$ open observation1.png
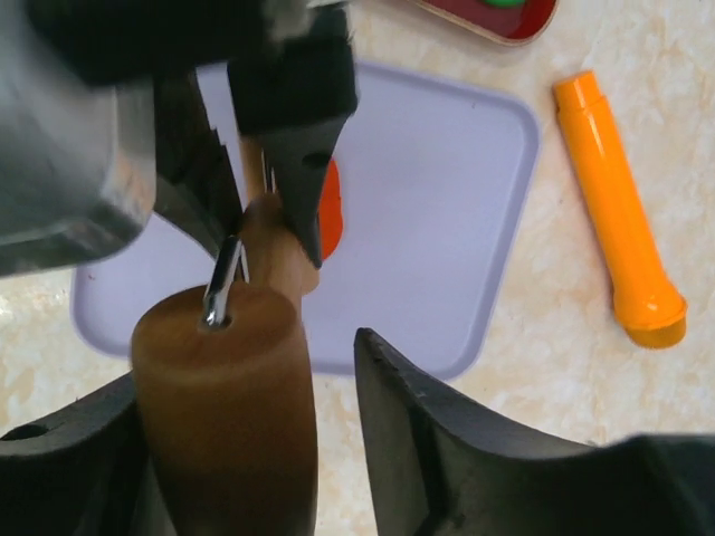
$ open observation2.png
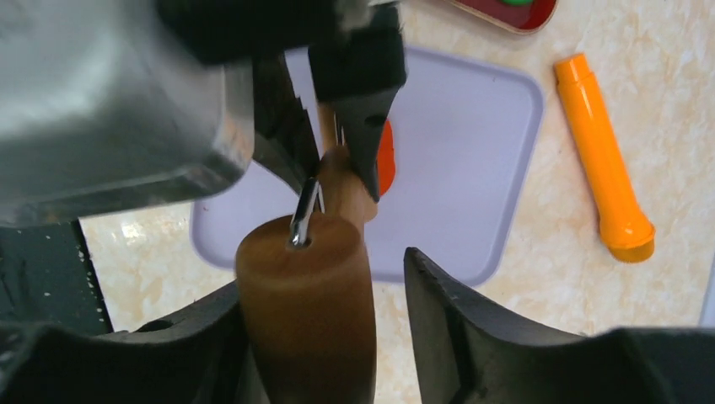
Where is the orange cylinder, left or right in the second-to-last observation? Right
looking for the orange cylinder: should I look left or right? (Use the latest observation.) Right
